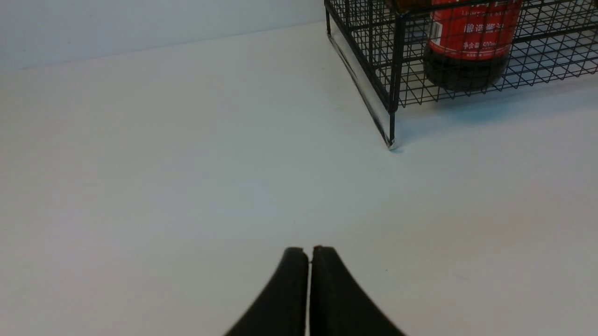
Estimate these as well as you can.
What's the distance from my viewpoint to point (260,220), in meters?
0.316 m
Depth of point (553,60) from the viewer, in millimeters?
439 mm
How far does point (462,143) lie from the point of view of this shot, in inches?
14.3 in
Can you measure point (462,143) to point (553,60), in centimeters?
17.2 cm
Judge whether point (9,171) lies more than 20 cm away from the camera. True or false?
true
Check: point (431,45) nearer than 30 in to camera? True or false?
true
